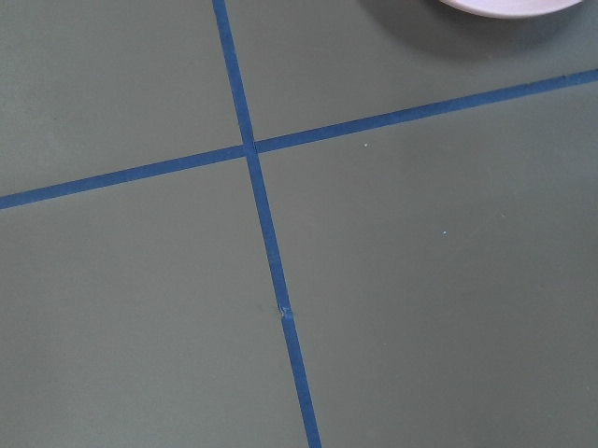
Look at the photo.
Operator: how far away is the point at column 283, row 60 from the camera in this shot
(1) 93 mm (2) 145 mm (3) 227 mm (4) 356 mm
Robot: (4) 356 mm
Operator: Need depth of the point at column 201, row 49 from the camera.
(1) 230 mm (2) 845 mm (3) 355 mm (4) 548 mm
Robot: (3) 355 mm
Operator: how far is it the point at column 206, row 416 to the point at column 321, row 338
(1) 168 mm (2) 76 mm (3) 51 mm (4) 113 mm
Robot: (4) 113 mm
Operator: How much distance separates the camera from the point at column 206, row 416?
(1) 1082 mm (2) 353 mm (3) 618 mm
Robot: (2) 353 mm
